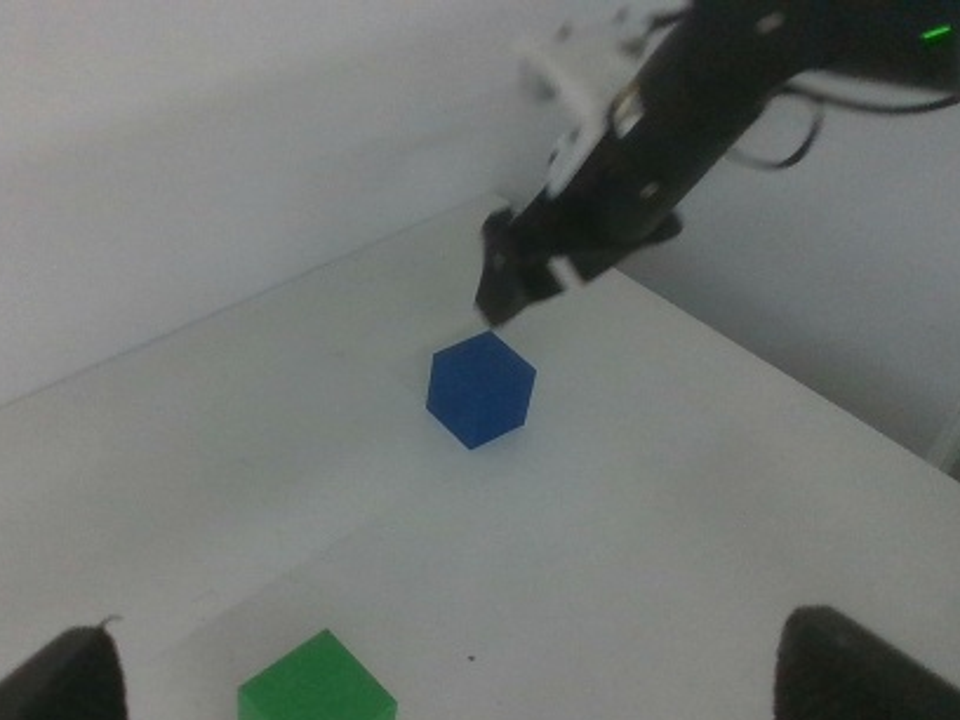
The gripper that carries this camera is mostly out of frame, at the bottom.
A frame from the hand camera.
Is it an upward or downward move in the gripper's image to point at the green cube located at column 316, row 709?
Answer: down
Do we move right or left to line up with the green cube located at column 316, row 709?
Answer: left
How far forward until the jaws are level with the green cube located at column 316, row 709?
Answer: around 287 mm
